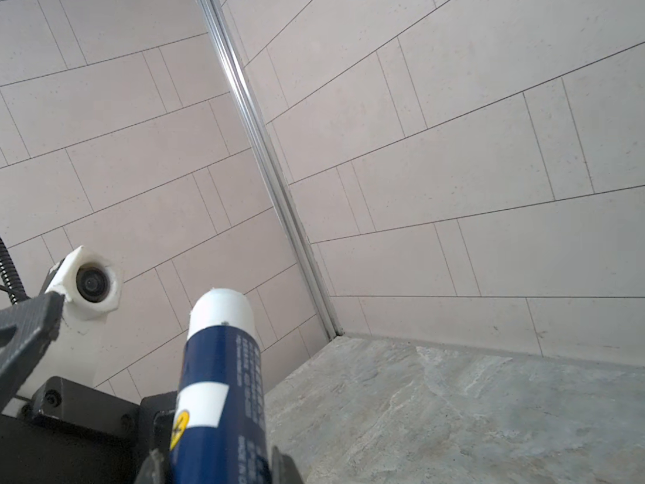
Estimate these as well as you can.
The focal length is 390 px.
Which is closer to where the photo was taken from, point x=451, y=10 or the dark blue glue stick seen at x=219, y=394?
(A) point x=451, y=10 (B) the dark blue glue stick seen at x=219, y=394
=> B
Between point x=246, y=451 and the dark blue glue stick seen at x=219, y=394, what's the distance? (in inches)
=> 0.6 inches
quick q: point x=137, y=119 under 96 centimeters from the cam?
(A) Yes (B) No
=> A
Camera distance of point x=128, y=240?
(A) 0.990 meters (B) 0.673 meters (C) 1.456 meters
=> B
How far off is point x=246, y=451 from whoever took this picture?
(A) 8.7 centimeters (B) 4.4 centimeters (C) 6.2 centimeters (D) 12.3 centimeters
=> A
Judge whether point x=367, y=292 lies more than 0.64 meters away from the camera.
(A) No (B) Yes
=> B
